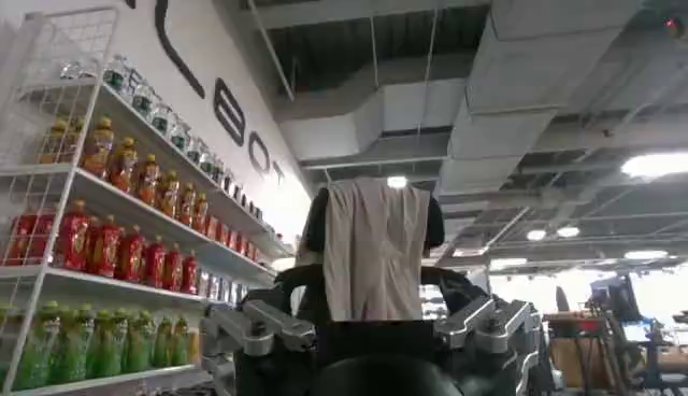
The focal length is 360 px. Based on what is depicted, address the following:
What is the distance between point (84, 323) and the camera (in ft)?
2.818

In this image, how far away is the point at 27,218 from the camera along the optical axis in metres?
0.799

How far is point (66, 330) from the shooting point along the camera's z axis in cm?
82.5

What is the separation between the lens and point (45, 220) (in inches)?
31.55

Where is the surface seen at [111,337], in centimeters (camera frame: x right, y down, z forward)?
(-64.2, 35.7, 95.4)

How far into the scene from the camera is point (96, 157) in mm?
895

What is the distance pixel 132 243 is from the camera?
1040 mm

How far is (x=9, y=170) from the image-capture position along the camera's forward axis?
31.66 inches

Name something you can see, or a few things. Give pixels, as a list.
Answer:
- pale cloth [376, 248]

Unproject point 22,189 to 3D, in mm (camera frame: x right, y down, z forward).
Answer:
(-767, -35, 828)

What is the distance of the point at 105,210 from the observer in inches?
38.73
